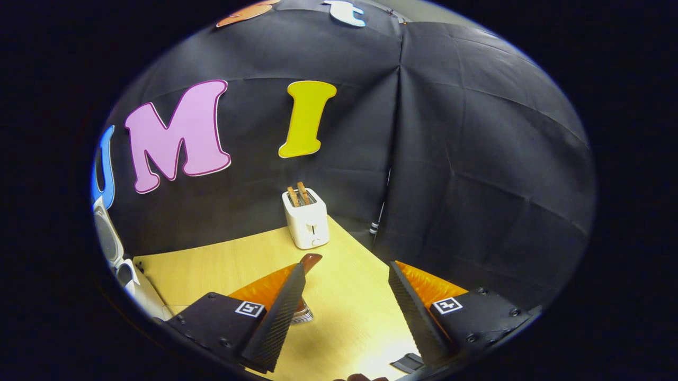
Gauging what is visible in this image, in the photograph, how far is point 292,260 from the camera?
498mm

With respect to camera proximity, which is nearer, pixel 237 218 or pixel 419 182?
pixel 237 218

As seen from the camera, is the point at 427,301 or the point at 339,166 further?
the point at 339,166

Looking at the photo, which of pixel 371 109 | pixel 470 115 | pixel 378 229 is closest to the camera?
pixel 470 115

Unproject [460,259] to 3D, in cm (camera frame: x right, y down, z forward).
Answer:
(47.3, 28.8, 51.1)

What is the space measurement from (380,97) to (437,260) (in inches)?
30.99

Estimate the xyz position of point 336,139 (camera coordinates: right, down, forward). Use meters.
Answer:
(-0.017, -0.236, 0.608)

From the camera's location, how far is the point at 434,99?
0.47 metres

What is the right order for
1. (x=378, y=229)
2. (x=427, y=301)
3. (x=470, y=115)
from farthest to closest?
(x=378, y=229), (x=470, y=115), (x=427, y=301)

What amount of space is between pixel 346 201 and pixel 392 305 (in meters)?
0.51

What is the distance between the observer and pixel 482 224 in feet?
1.45

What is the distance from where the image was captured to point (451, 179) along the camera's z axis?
20.21 inches

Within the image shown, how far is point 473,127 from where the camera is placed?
0.41 m

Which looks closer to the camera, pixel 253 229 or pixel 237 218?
pixel 237 218

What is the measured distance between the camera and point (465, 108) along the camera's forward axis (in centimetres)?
40.0

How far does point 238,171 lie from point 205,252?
392 millimetres

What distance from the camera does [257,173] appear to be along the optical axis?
1.651 feet

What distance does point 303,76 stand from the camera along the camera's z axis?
1.284ft

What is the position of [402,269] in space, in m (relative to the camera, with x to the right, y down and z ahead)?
(0.050, 0.067, 0.118)

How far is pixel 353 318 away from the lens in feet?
0.99

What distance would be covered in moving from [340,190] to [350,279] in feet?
1.33

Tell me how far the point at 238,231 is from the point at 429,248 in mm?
770

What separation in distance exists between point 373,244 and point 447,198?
471 mm
